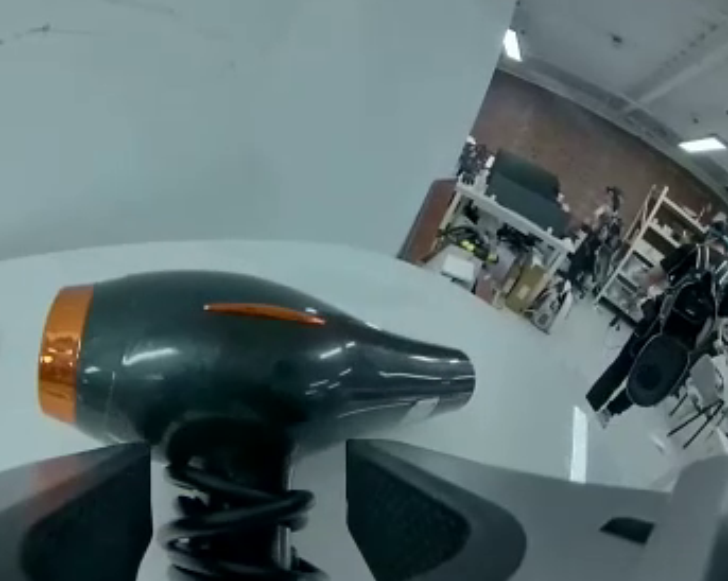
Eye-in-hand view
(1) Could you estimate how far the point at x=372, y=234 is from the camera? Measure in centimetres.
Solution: 95.5 centimetres
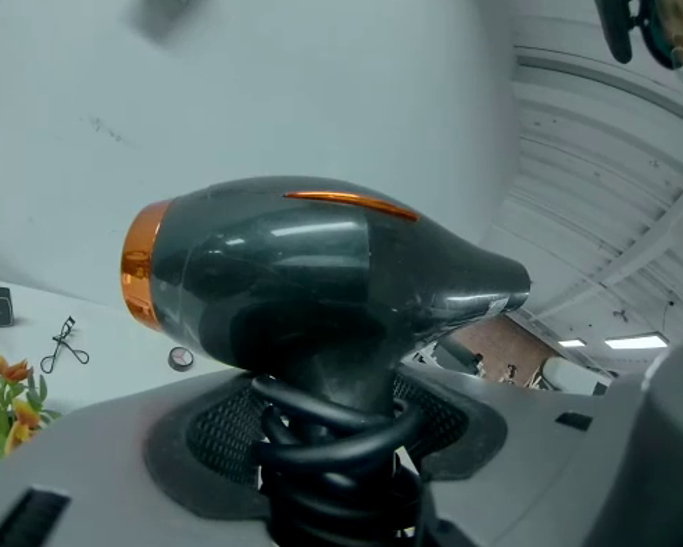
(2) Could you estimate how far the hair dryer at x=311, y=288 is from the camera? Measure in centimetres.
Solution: 7.0 centimetres
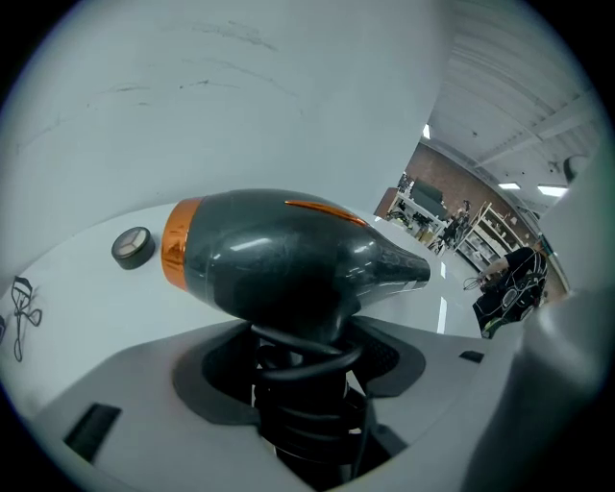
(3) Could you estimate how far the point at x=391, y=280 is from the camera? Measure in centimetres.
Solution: 9.5 centimetres
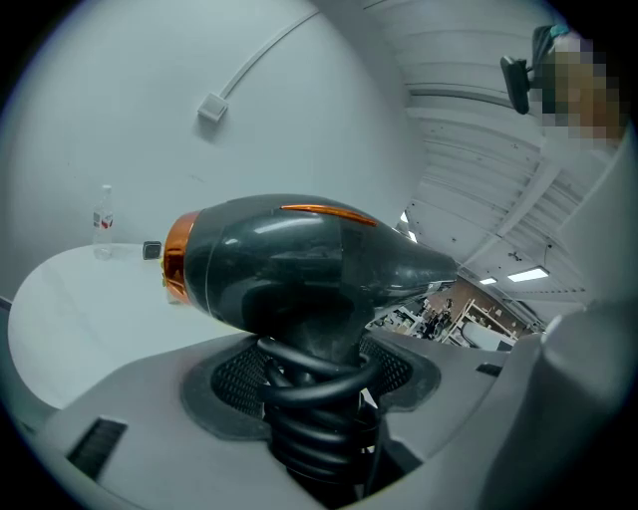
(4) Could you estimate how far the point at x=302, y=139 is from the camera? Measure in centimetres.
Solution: 62.6 centimetres
